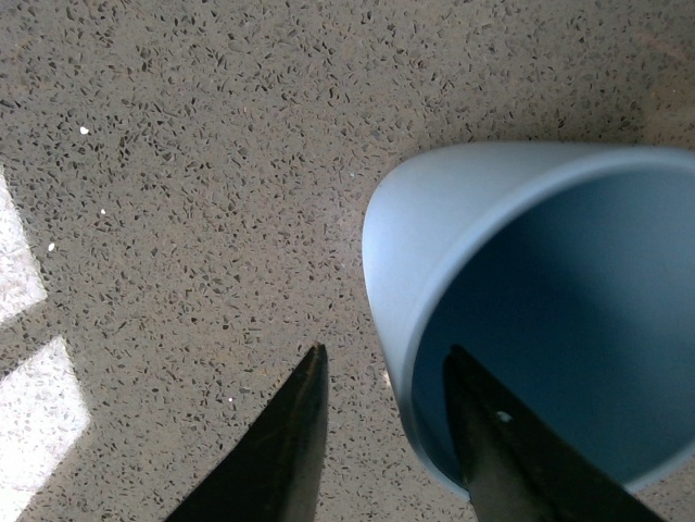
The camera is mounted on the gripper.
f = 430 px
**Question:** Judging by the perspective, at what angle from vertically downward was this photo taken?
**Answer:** about 14 deg

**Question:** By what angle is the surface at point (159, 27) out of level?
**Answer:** about 0 deg

